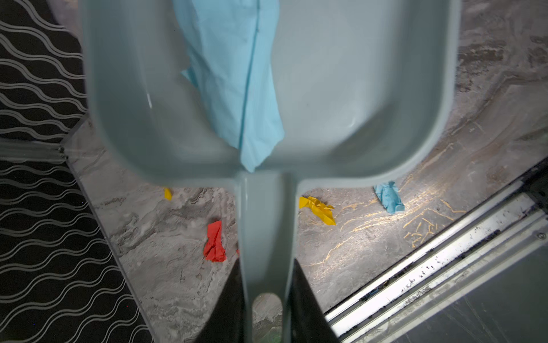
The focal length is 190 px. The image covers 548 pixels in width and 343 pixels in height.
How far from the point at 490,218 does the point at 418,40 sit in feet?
1.399

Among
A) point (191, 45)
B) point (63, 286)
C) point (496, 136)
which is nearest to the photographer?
point (191, 45)

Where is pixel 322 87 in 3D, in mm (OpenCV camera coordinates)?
(21, -27, 75)

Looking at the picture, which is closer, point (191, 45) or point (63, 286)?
point (191, 45)

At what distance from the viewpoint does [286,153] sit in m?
0.080

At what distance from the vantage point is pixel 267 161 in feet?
0.257

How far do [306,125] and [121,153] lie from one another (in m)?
0.068

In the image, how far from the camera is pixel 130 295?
0.517m

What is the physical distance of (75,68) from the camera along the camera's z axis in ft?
1.540

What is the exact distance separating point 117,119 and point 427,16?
10.8 centimetres

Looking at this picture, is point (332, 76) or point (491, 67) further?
point (491, 67)

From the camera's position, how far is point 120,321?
18.45 inches

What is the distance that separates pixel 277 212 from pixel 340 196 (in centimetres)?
33.5

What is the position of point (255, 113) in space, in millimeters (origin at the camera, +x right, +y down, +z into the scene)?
(-6, -17, 74)

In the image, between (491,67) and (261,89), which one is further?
(491,67)

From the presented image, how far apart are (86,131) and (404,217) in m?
0.795

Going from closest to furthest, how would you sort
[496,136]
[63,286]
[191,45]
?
[191,45], [496,136], [63,286]

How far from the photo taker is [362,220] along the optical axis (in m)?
0.363

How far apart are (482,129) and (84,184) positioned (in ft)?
2.959

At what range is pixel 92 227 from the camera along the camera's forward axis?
547 mm

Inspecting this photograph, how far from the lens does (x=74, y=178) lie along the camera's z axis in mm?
593

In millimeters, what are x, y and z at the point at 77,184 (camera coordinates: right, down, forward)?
(-593, 67, 589)

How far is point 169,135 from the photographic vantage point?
0.264 ft
